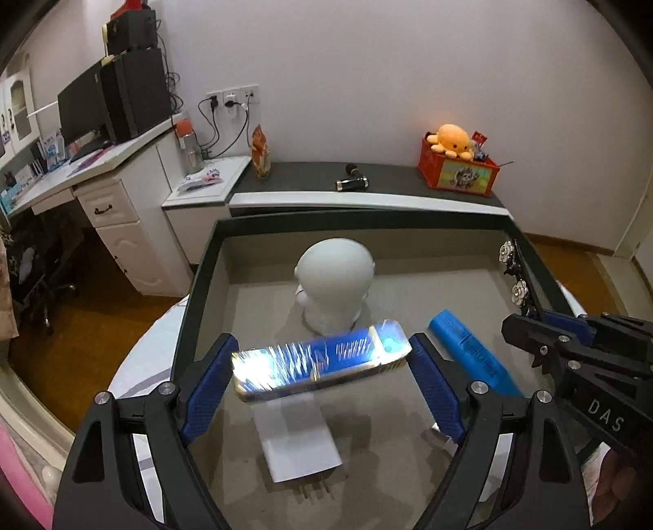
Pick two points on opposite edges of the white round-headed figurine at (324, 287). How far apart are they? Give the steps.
Real size ≈ 4.7 cm
Opposite edges: (297, 287), (369, 287)
Size in pixels = 369 − 297 = 72 px
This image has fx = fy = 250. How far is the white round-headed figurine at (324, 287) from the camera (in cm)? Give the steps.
Depth = focal length × real size ÷ size in pixels = 250 × 4.7 ÷ 72 = 16.3 cm
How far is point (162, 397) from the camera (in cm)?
6.0
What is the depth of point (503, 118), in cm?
82.1
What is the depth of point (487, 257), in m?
0.23
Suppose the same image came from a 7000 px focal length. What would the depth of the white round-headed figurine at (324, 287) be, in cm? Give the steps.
Depth = focal length × real size ÷ size in pixels = 7000 × 4.7 ÷ 72 = 456.9 cm
